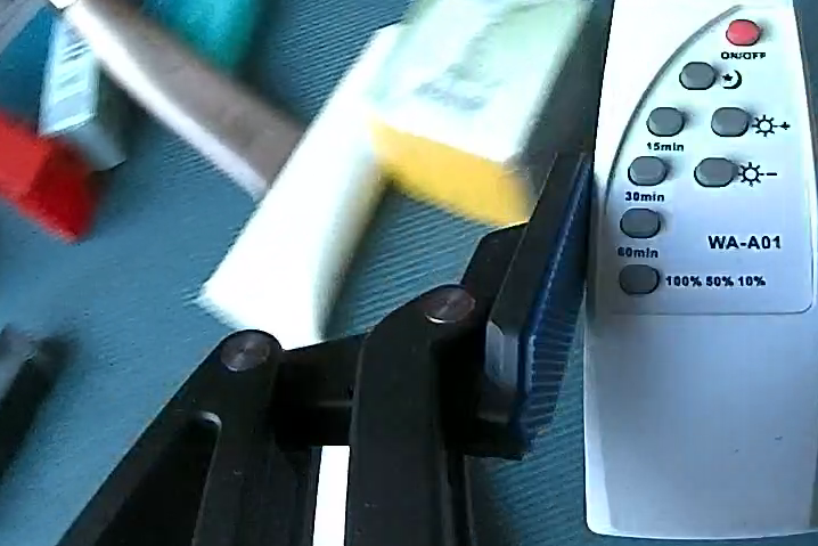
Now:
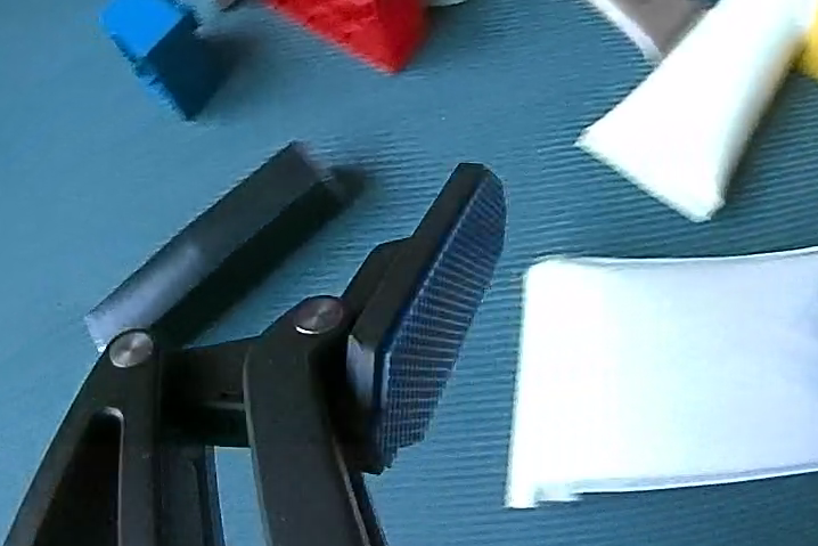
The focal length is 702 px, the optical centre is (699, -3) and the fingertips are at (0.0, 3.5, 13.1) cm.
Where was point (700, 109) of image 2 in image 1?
[288, 253]
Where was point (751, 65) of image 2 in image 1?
[335, 200]
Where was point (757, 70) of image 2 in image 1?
[341, 203]
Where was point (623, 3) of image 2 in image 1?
[235, 148]
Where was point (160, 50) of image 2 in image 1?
out of view
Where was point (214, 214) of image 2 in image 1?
out of view
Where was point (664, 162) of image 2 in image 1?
[265, 307]
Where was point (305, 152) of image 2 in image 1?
[15, 333]
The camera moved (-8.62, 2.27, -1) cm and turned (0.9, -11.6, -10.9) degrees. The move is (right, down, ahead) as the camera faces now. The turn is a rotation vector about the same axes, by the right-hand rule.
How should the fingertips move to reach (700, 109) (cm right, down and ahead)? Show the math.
Same point in image 1: (288, 253)
Lens distortion: too large to triangulate
Estimated depth ≈ 18.1 cm
Right of the camera = (x - centre x) * depth / focal length = (700 - 699) * 18.1 / 702 = 0.0 cm
Down from the camera = (y - centre y) * depth / focal length = (109 - (-3)) * 18.1 / 702 = 2.9 cm
From the fingertips = (right, down, depth) - fingertips = (0.0, 2.9, 18.1) - (0.0, 3.5, 13.1) = (0.0, -0.6, 5.0) cm
Between the fingers? no
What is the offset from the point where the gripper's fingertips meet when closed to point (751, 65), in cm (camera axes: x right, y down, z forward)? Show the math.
Same point in image 1: (335, 200)
Lens distortion: too large to triangulate
Estimated depth ≈ 19.0 cm
Right of the camera = (x - centre x) * depth / focal length = (751 - 699) * 19.0 / 702 = 1.4 cm
Down from the camera = (y - centre y) * depth / focal length = (65 - (-3)) * 19.0 / 702 = 1.8 cm
From the fingertips = (right, down, depth) - fingertips = (1.4, 1.8, 19.0) - (0.0, 3.5, 13.1) = (1.4, -1.7, 5.9) cm
Between the fingers? no
